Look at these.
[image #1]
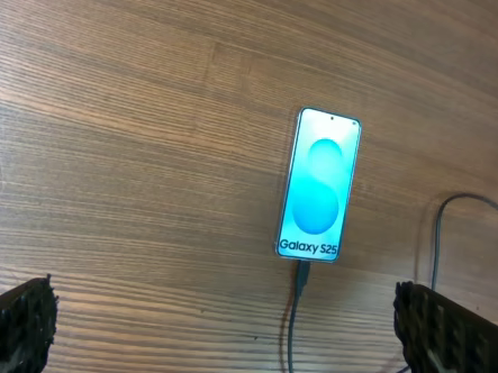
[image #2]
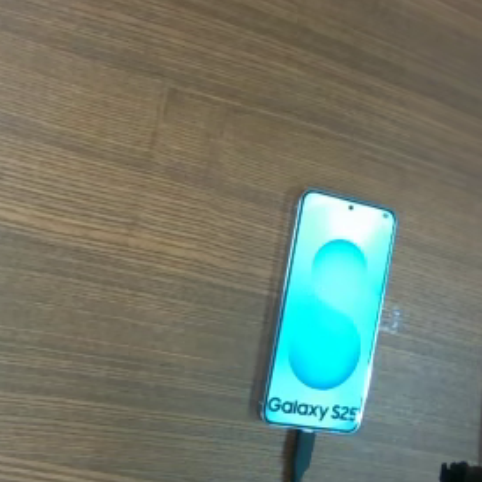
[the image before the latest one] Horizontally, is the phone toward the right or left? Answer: Right
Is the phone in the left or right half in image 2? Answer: Right
